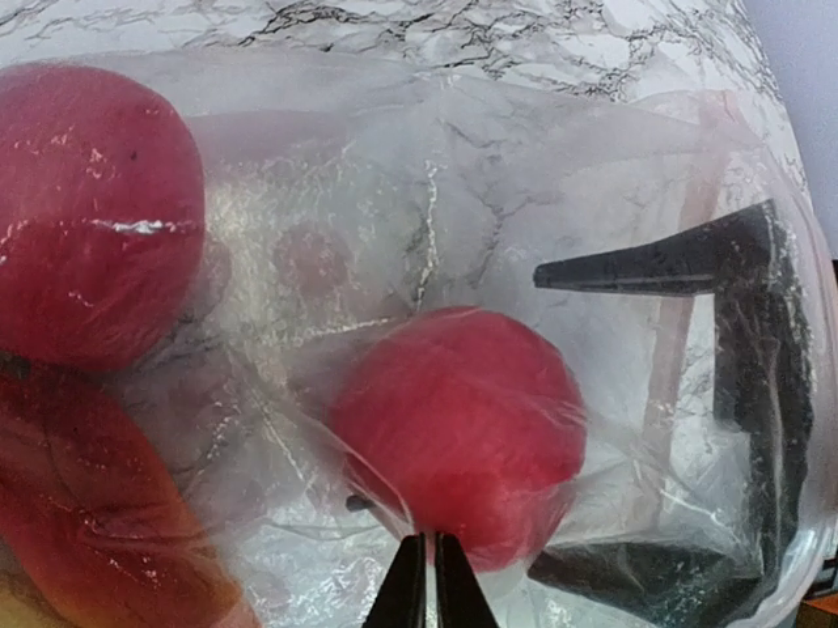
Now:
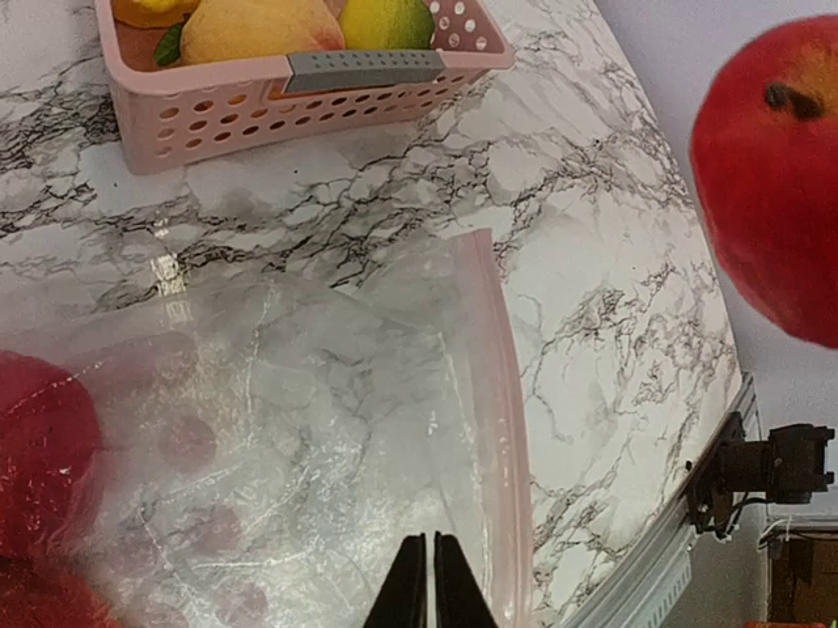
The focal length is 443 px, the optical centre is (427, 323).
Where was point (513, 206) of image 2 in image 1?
[628, 40]
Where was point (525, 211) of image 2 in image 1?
[640, 49]
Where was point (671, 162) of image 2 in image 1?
[762, 55]
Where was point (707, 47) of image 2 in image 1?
out of view
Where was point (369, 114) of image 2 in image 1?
out of view
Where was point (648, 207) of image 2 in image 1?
[746, 87]
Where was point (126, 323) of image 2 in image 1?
[212, 71]
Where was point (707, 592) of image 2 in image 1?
hidden
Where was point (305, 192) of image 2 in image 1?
out of view
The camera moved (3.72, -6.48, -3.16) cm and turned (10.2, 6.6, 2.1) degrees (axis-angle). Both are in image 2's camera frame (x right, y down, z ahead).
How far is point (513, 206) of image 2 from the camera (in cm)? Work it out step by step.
Match in image 1: (628, 40)
Lens distortion: too large to triangulate
Estimated depth ≈ 31.5 cm
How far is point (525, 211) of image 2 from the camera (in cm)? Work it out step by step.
Match in image 1: (640, 49)
Lens distortion: too large to triangulate
Estimated depth ≈ 32.1 cm
